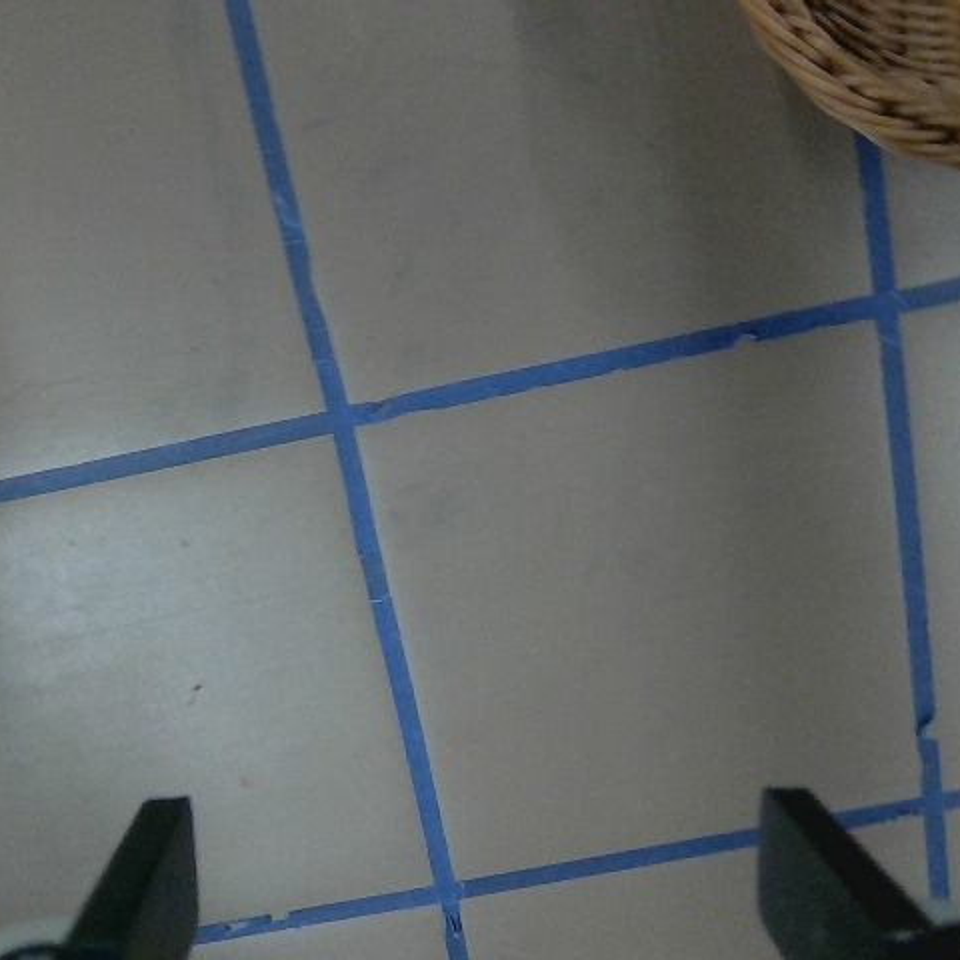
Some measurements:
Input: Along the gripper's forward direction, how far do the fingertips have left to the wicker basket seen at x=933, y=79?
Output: 9 in
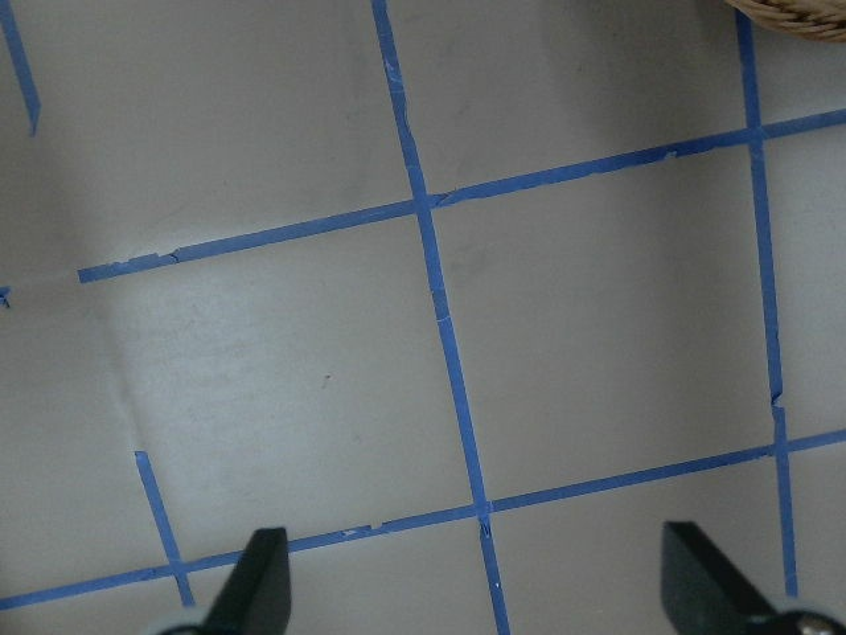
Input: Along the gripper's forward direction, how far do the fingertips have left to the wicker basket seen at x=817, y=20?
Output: 8 in
